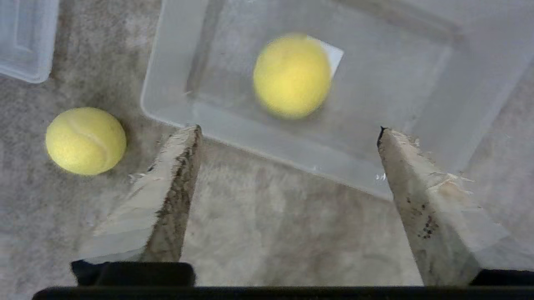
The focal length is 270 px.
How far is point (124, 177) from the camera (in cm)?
31.5
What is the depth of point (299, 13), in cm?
27.6
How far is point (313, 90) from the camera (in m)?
0.24
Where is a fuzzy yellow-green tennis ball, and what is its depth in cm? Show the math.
Location: (86, 136)
Endpoints: (85, 107), (85, 174)
Size in pixels = 174 - 107 = 67 px
Actual size ≈ 6.6 cm
Depth = focal length · actual size / size in pixels = 270 · 6.6 / 67 = 26.6 cm
